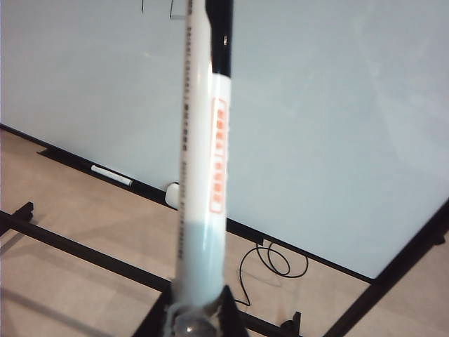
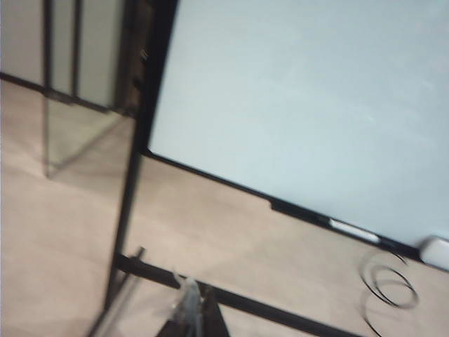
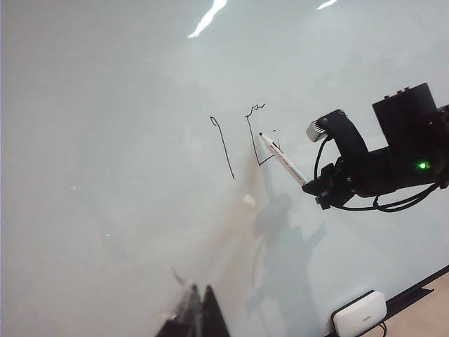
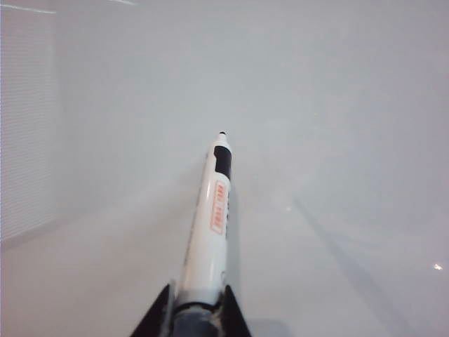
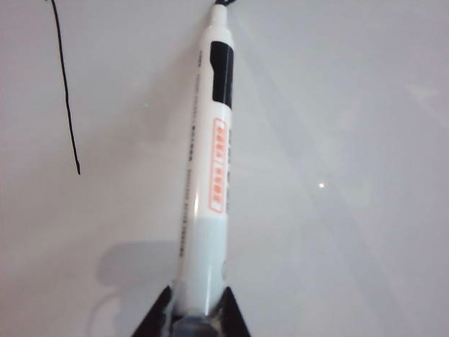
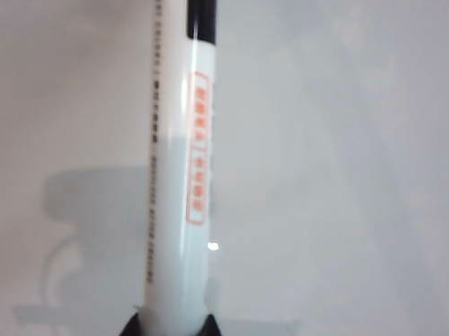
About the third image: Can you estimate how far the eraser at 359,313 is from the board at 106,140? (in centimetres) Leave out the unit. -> 60.5
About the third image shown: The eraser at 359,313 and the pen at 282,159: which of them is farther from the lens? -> eraser
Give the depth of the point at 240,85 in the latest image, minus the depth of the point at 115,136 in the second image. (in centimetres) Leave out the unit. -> -170.2
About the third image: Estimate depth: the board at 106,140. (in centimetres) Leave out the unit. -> 48.5
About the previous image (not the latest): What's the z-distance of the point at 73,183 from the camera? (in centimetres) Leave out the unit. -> 21.6
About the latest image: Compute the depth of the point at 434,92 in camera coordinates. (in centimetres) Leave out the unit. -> 34.6
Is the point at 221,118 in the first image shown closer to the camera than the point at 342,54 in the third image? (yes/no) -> Yes
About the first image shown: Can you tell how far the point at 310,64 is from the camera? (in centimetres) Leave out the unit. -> 54.5
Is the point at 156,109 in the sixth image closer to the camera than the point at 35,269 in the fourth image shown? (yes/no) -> Yes
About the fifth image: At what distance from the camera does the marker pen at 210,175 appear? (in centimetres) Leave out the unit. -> 10.7
